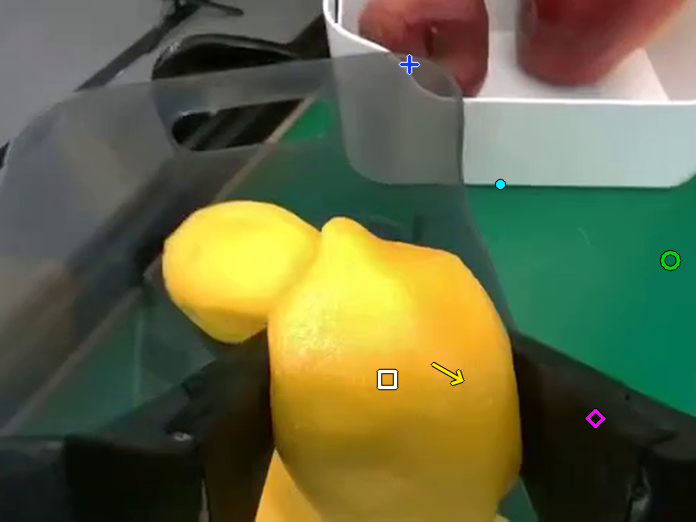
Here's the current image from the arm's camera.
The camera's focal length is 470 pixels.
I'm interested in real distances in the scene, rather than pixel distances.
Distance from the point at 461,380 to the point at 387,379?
Approximately 13 mm.
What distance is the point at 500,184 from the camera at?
Approximately 245 mm.
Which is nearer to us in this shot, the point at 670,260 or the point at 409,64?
The point at 409,64.
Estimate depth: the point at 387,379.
Approximately 80 mm.
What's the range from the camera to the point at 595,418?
Approximately 64 mm.
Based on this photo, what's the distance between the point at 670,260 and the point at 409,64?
Approximately 156 mm.
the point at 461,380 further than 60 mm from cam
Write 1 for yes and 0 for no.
1
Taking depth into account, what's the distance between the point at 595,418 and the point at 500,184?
Approximately 196 mm.
